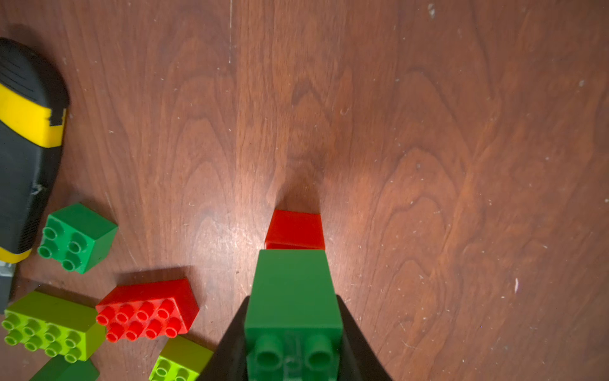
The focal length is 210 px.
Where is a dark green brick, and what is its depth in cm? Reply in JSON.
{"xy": [292, 318], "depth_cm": 6.9}
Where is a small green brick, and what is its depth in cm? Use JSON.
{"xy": [79, 234], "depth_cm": 13.6}
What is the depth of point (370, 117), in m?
0.128
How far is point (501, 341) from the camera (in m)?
0.176
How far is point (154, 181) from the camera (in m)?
0.143
